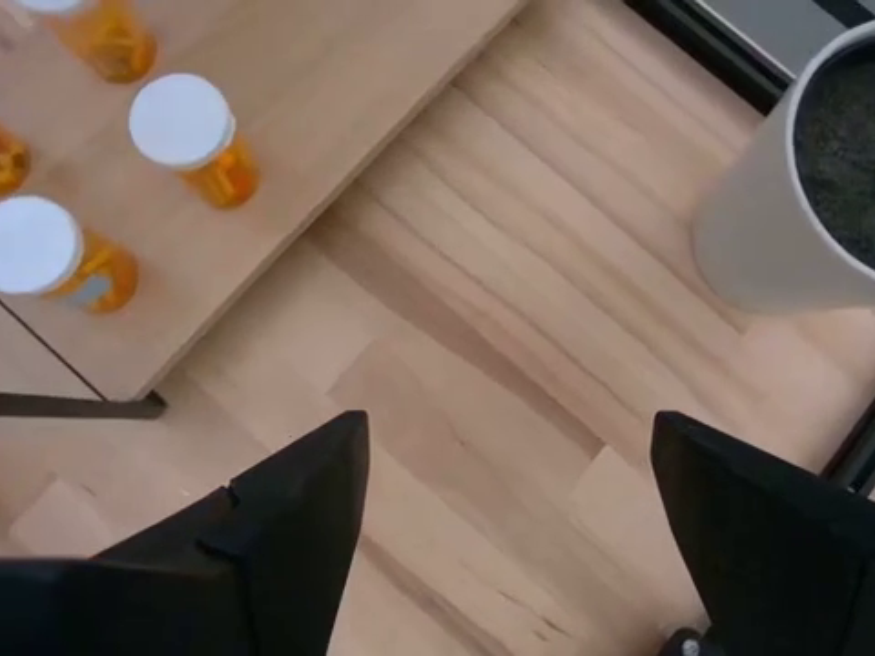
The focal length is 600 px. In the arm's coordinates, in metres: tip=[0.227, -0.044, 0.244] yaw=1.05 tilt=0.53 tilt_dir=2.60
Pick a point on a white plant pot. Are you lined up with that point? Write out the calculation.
White plant pot: at (777, 265)
Spot straight below the gripper: (475, 435)
Offset right in the image ~ 0.152 m
Offset up in the image ~ 0.087 m
Image right, in the arm's axes = (cos(yaw), sin(yaw)) = (cos(1.05), sin(1.05)) = (0.498, 0.867)
Image up, in the arm's axes = (-sin(yaw), cos(yaw)) = (-0.867, 0.498)
Move = offset right * image right + offset up * image up = 0.152 * (0.498, 0.867) + 0.087 * (-0.867, 0.498) = (0.000, 0.175) m
Goal = tip + move = (0.227, -0.044) + (0.000, 0.175) = (0.227, 0.131) m
Distance to move = sqrt(0.000**2 + 0.175**2) = 0.175 m
Lined up (within 0.02 m)? 0.175 >= 0.02, so no
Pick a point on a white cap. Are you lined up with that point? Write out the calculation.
White cap: at (181, 115)
Spot straight below the gripper: (475, 435)
Offset right in the image ~ -0.141 m
Offset up in the image ~ 0.145 m
Image right, in the arm's axes = (cos(yaw), sin(yaw)) = (cos(1.05), sin(1.05)) = (0.498, 0.867)
Image up, in the arm's axes = (-sin(yaw), cos(yaw)) = (-0.867, 0.498)
Move = offset right * image right + offset up * image up = -0.141 * (0.498, 0.867) + 0.145 * (-0.867, 0.498) = (-0.196, -0.050) m
Goal = tip + move = (0.227, -0.044) + (-0.196, -0.050) = (0.031, -0.094) m
Distance to move = sqrt((-0.196)**2 + (-0.050)**2) = 0.202 m
Lined up (within 0.02 m)? 0.202 >= 0.02, so no
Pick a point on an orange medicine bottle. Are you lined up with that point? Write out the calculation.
Orange medicine bottle: at (42, 257)
Spot straight below the gripper: (475, 435)
Offset right in the image ~ -0.196 m
Offset up in the image ~ 0.076 m
Image right, in the arm's axes = (cos(yaw), sin(yaw)) = (cos(1.05), sin(1.05)) = (0.498, 0.867)
Image up, in the arm's axes = (-sin(yaw), cos(yaw)) = (-0.867, 0.498)
Move = offset right * image right + offset up * image up = -0.196 * (0.498, 0.867) + 0.076 * (-0.867, 0.498) = (-0.163, -0.132) m
Goal = tip + move = (0.227, -0.044) + (-0.163, -0.132) = (0.064, -0.176) m
Distance to move = sqrt((-0.163)**2 + (-0.132)**2) = 0.210 m
Lined up (within 0.02 m)? 0.210 >= 0.02, so no
